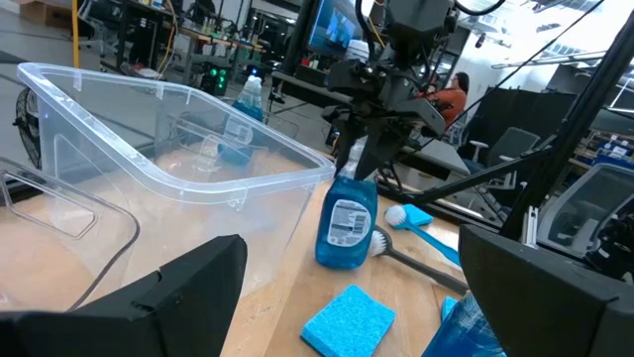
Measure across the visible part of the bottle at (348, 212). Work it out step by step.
Actual span ≈ 16.9 cm
Edges: (338, 268), (363, 138)
Span in the image = √((363 - 338)² + (268 - 138)²) = 132 px
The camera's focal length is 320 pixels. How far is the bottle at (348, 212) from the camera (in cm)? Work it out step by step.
Depth = focal length · actual span / span in the image = 320 · 16.9 / 132 = 41.0 cm
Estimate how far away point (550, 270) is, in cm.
7.0
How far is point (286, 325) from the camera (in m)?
0.305
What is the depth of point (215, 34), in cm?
390.1
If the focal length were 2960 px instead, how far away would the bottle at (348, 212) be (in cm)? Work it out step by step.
Depth = focal length · actual span / span in the image = 2960 · 16.9 / 132 = 379.0 cm
